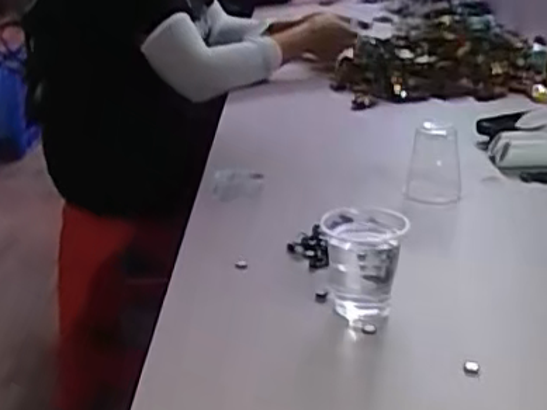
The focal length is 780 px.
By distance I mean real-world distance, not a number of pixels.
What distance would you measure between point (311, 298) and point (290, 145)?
50.7 cm

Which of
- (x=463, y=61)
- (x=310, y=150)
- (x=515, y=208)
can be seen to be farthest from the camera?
(x=463, y=61)

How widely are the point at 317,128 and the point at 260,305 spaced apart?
480 mm

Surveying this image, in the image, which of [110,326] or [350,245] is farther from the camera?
[110,326]

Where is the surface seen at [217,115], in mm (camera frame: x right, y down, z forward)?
(-89, -141, 1238)

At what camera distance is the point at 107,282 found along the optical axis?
151.4 centimetres

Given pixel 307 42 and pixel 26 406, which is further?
pixel 26 406

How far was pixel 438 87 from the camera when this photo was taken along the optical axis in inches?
47.03

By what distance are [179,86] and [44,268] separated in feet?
3.491

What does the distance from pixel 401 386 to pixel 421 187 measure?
28.3cm

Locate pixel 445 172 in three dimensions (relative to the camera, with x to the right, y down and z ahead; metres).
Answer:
(0.176, -0.034, 0.808)

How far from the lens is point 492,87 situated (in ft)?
4.000

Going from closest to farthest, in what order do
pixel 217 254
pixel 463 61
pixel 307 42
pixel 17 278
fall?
pixel 217 254
pixel 463 61
pixel 307 42
pixel 17 278

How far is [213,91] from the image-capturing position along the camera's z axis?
127.4 centimetres

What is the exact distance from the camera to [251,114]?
1.173 meters

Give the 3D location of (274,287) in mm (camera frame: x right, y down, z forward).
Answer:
(1, 71, 680)

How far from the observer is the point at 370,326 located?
1.937 feet

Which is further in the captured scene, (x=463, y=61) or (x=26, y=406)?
(x=26, y=406)

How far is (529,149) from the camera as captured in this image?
2.927ft

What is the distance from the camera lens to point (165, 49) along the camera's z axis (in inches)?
50.16

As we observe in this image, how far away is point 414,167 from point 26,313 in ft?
4.562

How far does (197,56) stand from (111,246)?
17.16 inches

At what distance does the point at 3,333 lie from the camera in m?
1.917
